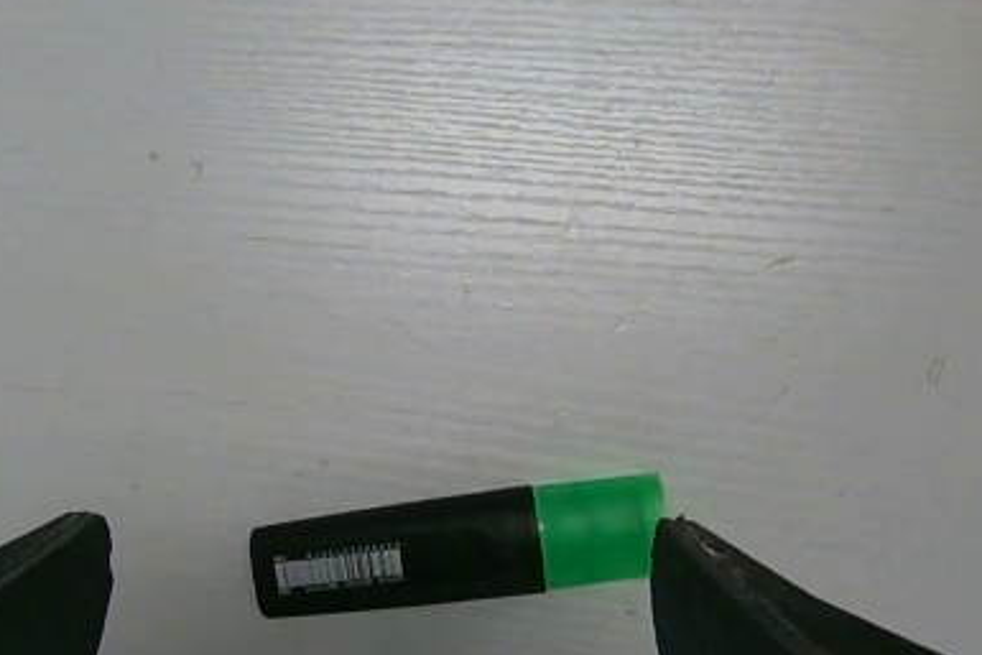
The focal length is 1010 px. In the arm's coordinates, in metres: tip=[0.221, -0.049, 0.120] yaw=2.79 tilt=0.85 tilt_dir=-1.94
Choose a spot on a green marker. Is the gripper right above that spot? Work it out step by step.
Green marker: pixel (496, 539)
Where the gripper would land: (389, 472)
Gap right in the picture ≈ 0.026 m
Gap up in the picture ≈ -0.015 m
Picture right, in the arm's axes = (cos(yaw), sin(yaw)) = (cos(2.79), sin(2.79)) = (-0.939, 0.344)
Picture up, in the arm's axes = (-sin(yaw), cos(yaw)) = (-0.344, -0.939)
Move = gap right × picture right + gap up × picture up = 0.026 × (-0.939, 0.344) + (-0.015) × (-0.344, -0.939) = (-0.019, 0.023) m
Goal = tip + move = (0.221, -0.049) + (-0.019, 0.023) = (0.202, -0.026) m
Length of the move = √((-0.019)² + 0.023²) = 0.030 m
Lined up (within 0.02 m)? 0.030 ≥ 0.02, so no
